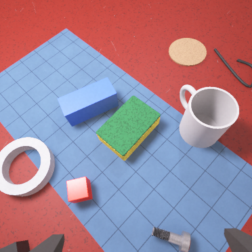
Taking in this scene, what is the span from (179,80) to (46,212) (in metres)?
0.393

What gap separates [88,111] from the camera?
1.368 ft

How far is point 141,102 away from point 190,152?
0.455ft

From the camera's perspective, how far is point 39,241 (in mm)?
346

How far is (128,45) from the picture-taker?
533mm

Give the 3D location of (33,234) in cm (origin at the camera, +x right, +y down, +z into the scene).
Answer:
(-16.2, 19.0, 35.1)

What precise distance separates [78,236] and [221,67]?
1.550ft

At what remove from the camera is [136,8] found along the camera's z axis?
0.595 m

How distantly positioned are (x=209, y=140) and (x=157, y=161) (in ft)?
0.341

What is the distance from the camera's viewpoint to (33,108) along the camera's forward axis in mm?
465

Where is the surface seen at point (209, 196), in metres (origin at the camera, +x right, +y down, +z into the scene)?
(0.149, 0.125, 0.360)

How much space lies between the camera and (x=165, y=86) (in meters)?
0.469

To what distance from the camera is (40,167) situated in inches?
14.84

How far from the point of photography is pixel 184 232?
1.041 ft

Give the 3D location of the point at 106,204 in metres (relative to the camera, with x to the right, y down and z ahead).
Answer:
(-0.035, 0.143, 0.364)

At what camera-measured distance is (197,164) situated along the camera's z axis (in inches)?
15.19
